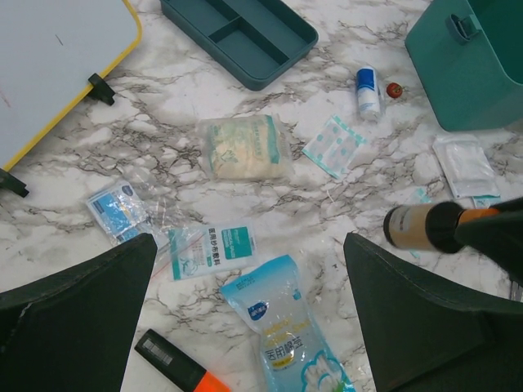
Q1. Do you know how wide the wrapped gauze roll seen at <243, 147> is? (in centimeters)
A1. 11.3

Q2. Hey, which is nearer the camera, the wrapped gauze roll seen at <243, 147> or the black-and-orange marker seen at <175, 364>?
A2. black-and-orange marker

